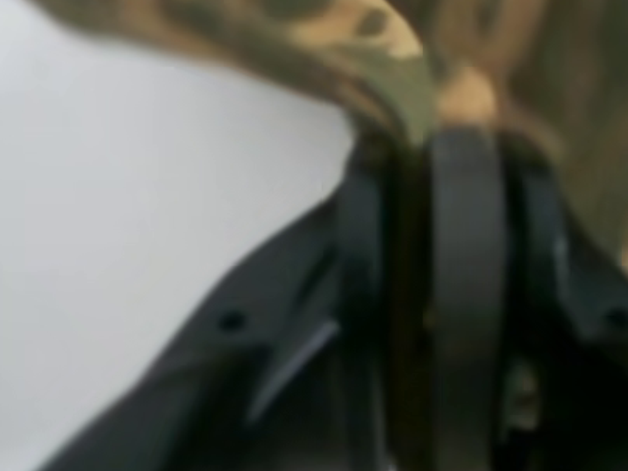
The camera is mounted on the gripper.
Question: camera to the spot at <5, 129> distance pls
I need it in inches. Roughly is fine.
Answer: 9 inches

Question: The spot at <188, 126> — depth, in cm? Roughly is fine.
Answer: 22 centimeters

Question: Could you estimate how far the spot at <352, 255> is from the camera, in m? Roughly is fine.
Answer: 0.09 meters

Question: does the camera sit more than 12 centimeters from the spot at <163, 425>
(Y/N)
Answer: N

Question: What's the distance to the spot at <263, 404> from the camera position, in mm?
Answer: 78 millimeters

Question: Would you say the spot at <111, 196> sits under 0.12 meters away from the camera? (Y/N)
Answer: N

